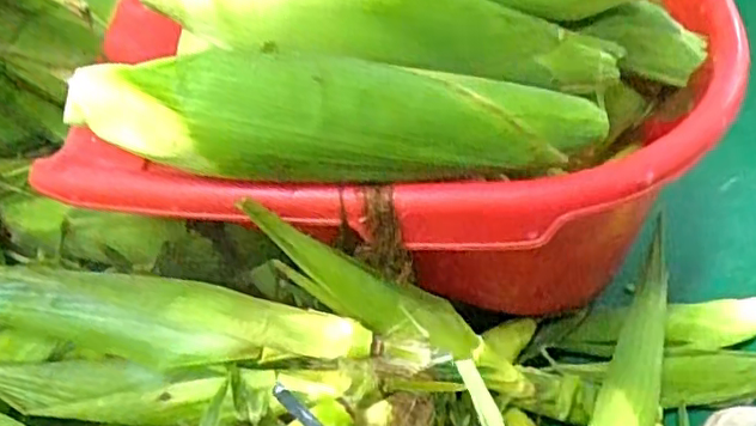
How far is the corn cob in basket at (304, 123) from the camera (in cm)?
37.3
